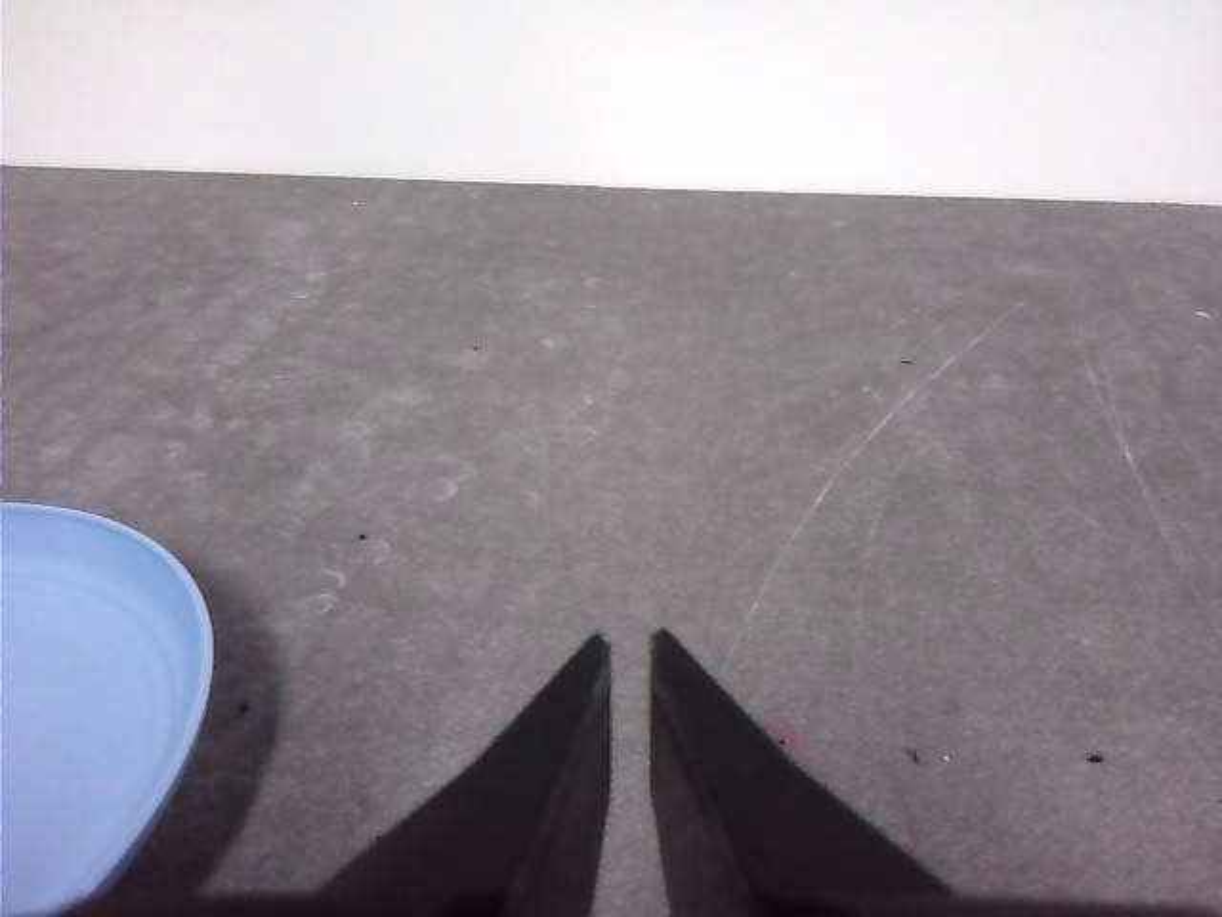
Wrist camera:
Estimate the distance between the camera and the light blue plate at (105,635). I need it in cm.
It's 27.0 cm away.
